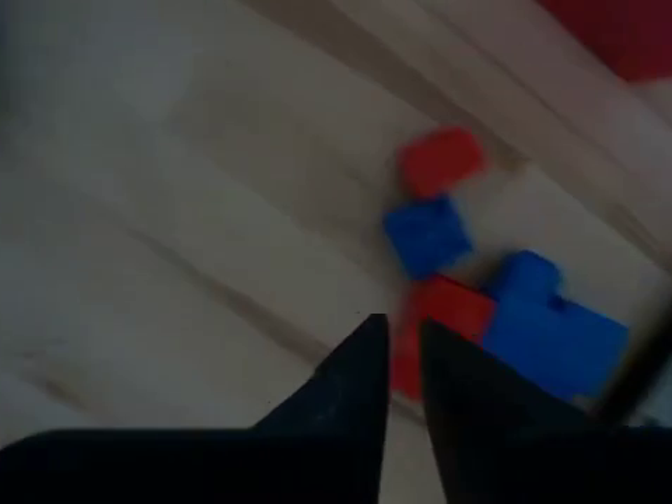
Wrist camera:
Along the viewing direction, how far away is the spot at pixel (x=430, y=366)?
Answer: 89 millimeters
Depth of the spot at pixel (x=289, y=338) from the viewer?
Answer: 228 millimeters
Tell me the distance from the viewpoint to the spot at pixel (x=394, y=412).
Answer: 235 millimeters
Kindly provide the distance between the spot at pixel (x=65, y=60) and the spot at pixel (x=416, y=74).
Answer: 159 millimeters
What depth would a depth sensor at the camera report for the spot at pixel (x=80, y=310)?
Answer: 224 millimeters
depth of the spot at pixel (x=416, y=74)
Answer: 214 millimeters
So how far away from us is the spot at pixel (x=65, y=60) in this picture?
Answer: 209 millimeters
